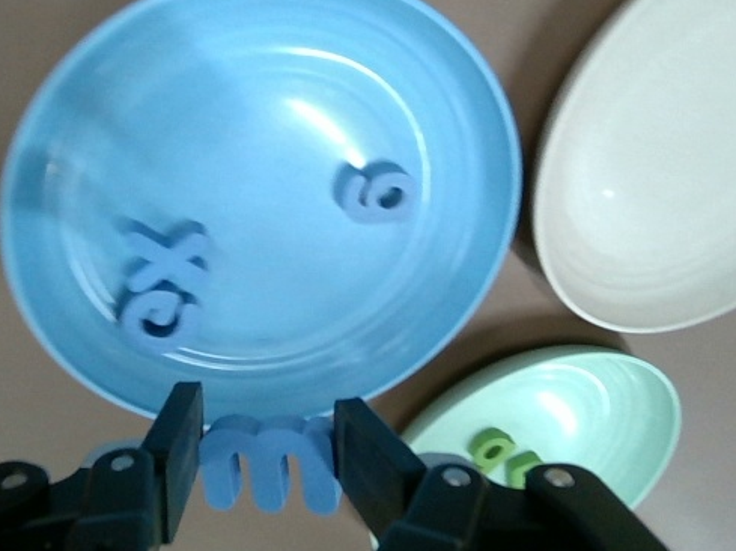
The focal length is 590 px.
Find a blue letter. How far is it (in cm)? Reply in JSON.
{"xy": [270, 459], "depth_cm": 14.5}
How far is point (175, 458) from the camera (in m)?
0.13
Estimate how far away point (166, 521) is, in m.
0.12
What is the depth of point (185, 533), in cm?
32.6
